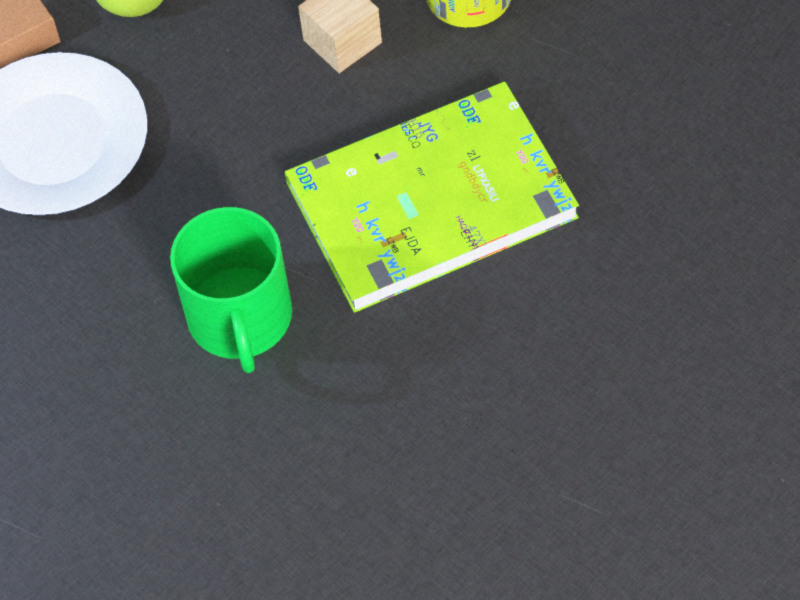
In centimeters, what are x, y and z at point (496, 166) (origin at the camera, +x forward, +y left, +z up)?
(189.9, -8.1, 11.2)

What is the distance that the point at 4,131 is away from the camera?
1.965 meters

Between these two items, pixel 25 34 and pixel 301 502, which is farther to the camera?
pixel 25 34

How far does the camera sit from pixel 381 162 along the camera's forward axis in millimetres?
1908

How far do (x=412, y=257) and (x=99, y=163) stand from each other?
11.50 inches

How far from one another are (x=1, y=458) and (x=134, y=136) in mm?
313

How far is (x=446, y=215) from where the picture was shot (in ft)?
6.161

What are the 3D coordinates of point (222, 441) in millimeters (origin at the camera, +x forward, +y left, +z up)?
(1806, 142, -113)

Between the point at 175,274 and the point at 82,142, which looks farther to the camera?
the point at 82,142

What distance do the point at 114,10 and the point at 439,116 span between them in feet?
1.015

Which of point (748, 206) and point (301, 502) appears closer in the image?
point (301, 502)

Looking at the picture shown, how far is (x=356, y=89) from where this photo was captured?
1972 mm

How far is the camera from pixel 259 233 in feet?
5.977

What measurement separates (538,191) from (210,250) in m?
0.278

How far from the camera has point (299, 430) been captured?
1807 millimetres

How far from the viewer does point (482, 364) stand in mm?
1828

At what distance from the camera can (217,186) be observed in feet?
6.328

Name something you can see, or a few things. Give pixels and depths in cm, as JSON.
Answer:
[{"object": "book", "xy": [431, 196], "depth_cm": 188.8}, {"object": "mug", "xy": [230, 270], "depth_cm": 188.1}]
